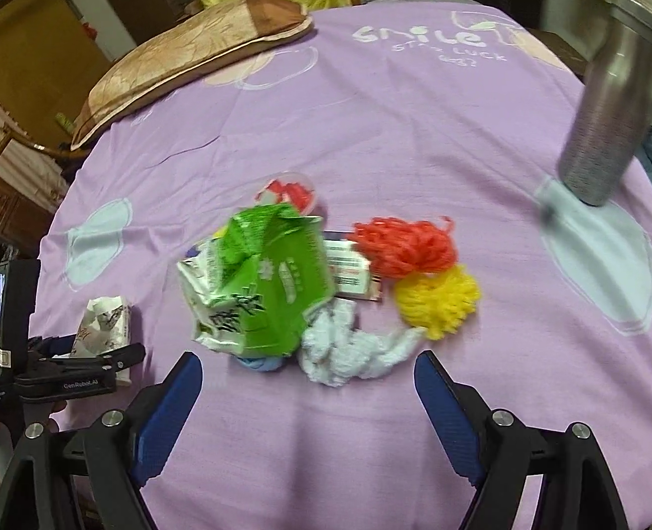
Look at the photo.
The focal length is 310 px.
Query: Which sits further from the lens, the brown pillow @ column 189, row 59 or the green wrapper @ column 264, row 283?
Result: brown pillow
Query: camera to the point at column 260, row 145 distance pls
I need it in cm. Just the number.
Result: 33.7
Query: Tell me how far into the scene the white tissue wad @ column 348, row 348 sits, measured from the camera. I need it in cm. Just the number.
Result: 18.1
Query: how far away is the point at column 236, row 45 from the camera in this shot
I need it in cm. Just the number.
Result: 46.1
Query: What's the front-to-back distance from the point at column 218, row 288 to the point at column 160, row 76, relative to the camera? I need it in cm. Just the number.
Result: 30.2
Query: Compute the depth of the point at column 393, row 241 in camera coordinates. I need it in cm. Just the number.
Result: 17.2
